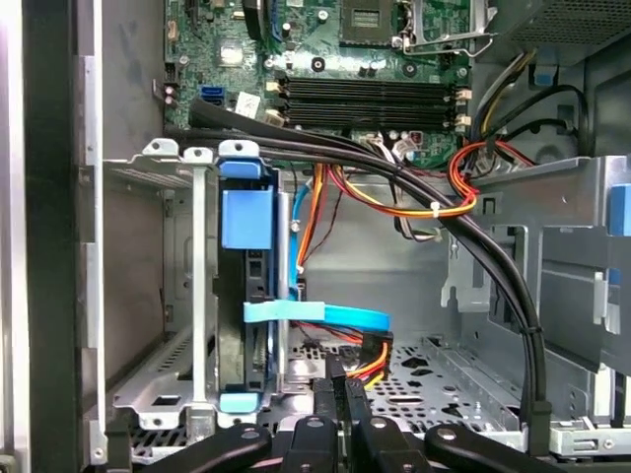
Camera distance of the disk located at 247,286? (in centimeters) I'd say 17.9 cm.
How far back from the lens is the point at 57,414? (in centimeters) 15.6 cm.
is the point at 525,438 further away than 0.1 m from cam yes
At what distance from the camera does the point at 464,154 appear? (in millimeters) Close to 292 mm.
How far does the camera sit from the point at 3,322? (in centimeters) That's 32.2 cm.
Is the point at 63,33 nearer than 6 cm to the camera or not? no
